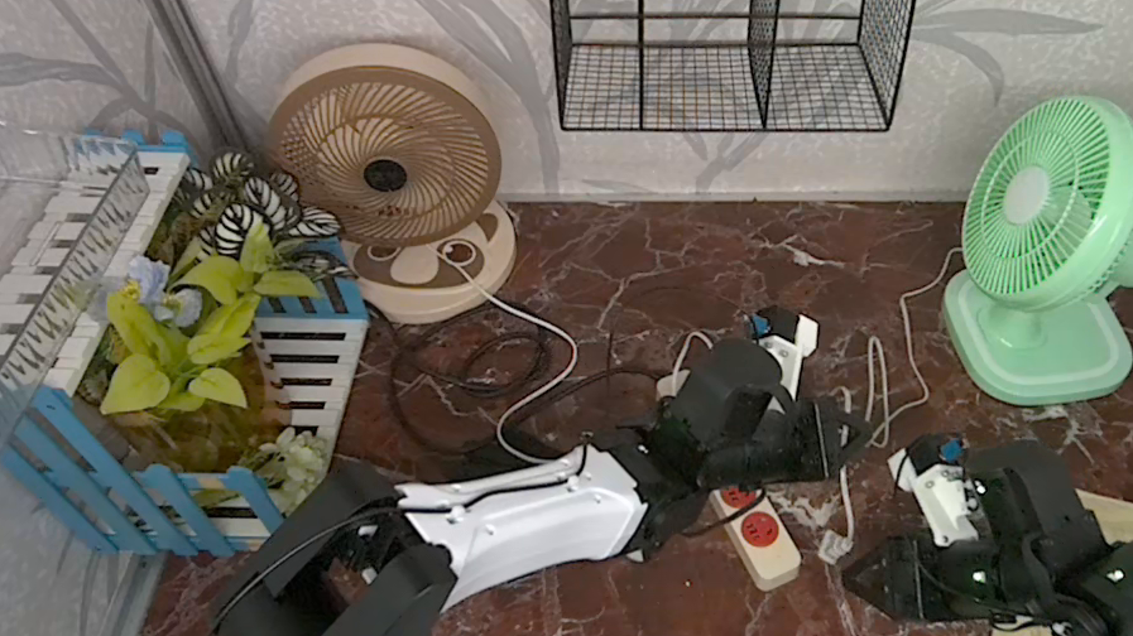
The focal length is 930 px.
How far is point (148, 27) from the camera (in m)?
1.018
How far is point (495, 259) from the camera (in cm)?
115.1
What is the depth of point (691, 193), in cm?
127.5
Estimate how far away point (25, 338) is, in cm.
64.6
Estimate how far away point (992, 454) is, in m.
0.695
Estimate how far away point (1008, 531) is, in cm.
66.7
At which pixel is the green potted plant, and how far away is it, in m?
(198, 386), 0.751 m
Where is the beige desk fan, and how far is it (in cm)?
(394, 150), 93.8 cm
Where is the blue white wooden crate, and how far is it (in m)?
(150, 365), 0.756 m
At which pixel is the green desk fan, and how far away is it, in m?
(1064, 215), 0.857 m
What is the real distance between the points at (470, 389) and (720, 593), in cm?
35.9
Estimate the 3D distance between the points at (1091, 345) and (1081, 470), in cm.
16.1
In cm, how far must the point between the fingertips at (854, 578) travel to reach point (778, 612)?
10.5
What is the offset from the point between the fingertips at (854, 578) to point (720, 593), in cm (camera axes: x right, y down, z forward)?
-11.3, 4.2, 8.5
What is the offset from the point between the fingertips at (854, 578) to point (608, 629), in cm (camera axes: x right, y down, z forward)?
-22.0, 6.8, 6.3
